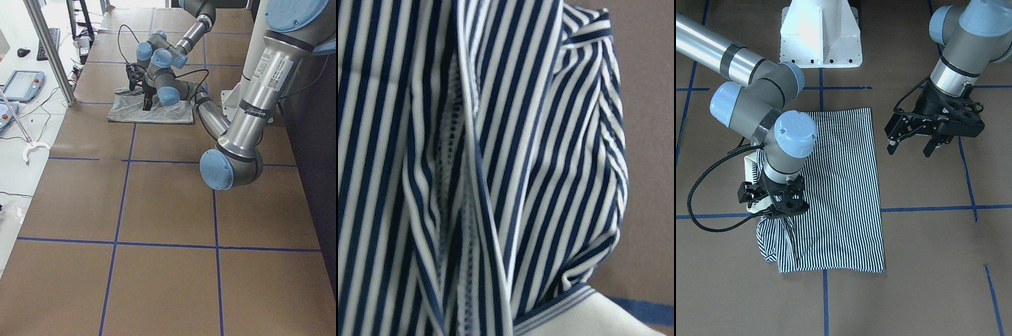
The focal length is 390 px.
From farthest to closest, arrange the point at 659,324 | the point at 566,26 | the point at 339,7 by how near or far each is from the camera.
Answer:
the point at 659,324 → the point at 566,26 → the point at 339,7

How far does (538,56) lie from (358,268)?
9.8 cm

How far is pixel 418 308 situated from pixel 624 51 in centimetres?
13.4

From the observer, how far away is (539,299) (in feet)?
0.500

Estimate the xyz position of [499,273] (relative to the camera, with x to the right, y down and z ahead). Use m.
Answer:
(-0.002, 0.036, 0.137)

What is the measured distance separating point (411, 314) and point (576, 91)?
0.342 ft

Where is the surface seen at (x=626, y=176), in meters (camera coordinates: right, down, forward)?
(0.051, 0.004, 0.166)

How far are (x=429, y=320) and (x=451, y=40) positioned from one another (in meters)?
0.100

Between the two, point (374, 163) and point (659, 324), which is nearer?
point (374, 163)

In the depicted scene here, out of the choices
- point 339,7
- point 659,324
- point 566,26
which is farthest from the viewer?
point 659,324

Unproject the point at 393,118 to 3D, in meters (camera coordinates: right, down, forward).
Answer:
(-0.039, -0.017, 0.136)

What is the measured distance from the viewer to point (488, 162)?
0.140 m

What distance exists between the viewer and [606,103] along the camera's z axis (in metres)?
0.164

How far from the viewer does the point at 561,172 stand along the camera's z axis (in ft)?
0.516

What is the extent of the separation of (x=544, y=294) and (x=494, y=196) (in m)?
0.045

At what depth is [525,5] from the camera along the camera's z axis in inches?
5.60

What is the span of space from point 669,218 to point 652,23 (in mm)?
91

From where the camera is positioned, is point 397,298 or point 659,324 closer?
point 397,298

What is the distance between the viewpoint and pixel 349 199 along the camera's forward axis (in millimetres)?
133

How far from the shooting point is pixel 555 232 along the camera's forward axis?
154 millimetres

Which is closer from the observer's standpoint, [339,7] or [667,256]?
[339,7]

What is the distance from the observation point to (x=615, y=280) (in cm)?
17.3

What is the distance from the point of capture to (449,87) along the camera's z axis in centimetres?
13.9
